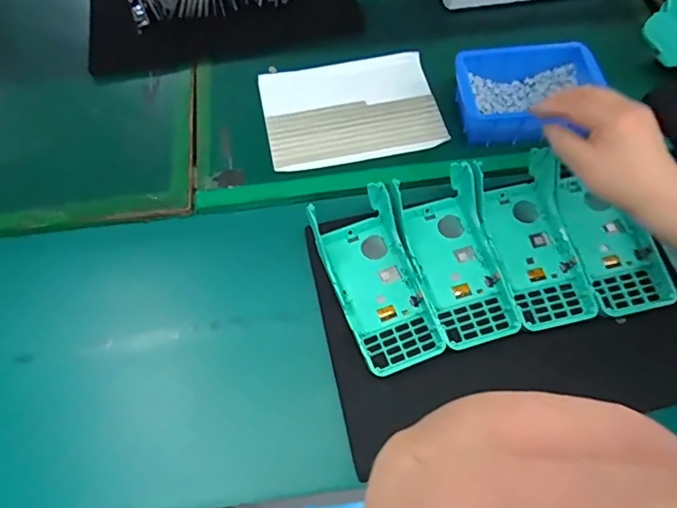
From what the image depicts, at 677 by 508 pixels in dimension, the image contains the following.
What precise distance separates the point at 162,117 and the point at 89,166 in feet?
0.32

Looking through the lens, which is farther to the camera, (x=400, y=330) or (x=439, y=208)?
(x=439, y=208)

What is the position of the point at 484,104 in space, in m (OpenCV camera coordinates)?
(0.165, -0.169, 0.545)

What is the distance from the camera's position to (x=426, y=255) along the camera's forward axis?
483mm

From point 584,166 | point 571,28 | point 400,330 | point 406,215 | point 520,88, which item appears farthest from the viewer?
point 571,28

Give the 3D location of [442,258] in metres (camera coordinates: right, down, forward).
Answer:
(0.104, 0.004, 0.485)

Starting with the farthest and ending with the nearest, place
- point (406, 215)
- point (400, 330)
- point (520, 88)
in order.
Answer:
point (520, 88) → point (406, 215) → point (400, 330)

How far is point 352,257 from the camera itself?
0.48m

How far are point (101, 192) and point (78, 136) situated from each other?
3.41 inches

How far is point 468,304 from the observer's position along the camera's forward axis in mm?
465

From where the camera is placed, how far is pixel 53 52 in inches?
24.14

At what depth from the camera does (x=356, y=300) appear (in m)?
0.46

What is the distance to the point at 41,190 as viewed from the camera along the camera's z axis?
0.53 m

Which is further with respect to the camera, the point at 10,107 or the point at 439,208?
the point at 10,107

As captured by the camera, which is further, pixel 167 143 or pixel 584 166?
pixel 167 143

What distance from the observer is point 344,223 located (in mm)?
504

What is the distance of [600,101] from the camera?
15.60 inches

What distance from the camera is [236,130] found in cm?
54.7

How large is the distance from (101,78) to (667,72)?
67.1cm

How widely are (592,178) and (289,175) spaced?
293 millimetres

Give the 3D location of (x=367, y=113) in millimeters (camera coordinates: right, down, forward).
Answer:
(34, -166, 571)

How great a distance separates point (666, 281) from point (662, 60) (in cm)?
27.6

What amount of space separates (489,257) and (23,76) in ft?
1.97
